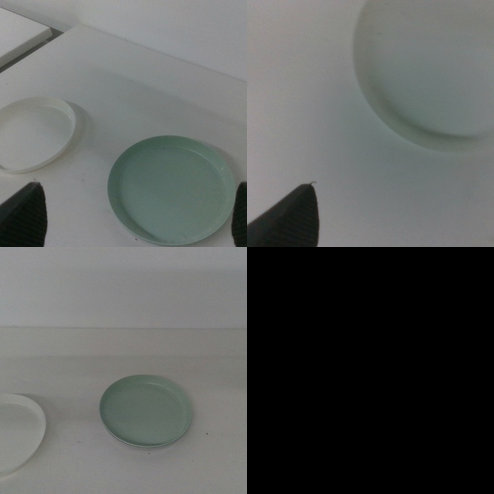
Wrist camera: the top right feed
The axial distance from the jaws to the white bowl at x=454, y=68 is 20.3 cm.
From the hand's current position, the white bowl at x=454, y=68 is to the right.
In the gripper's camera frame, the direction toward the white bowl at x=454, y=68 is up.
